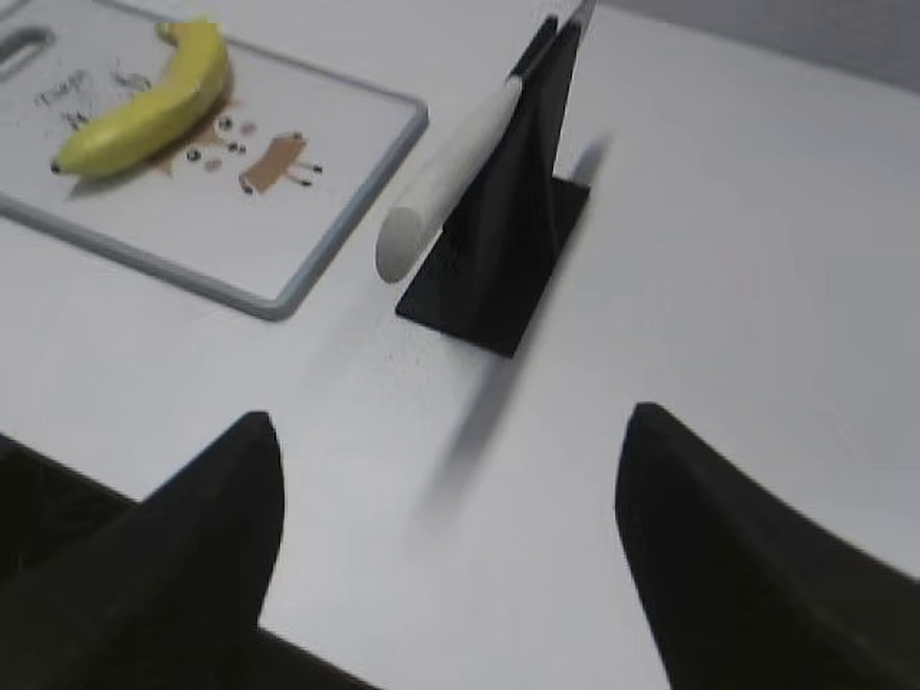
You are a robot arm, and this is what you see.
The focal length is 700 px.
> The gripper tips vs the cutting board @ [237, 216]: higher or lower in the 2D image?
lower
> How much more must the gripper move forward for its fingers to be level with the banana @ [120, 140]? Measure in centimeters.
36.9 centimeters
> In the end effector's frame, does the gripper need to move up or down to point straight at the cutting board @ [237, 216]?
down
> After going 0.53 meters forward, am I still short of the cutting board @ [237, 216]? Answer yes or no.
no
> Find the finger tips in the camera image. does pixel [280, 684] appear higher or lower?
lower
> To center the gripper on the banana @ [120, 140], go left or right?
left
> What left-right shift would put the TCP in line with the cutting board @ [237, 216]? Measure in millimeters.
135 millimeters to the left
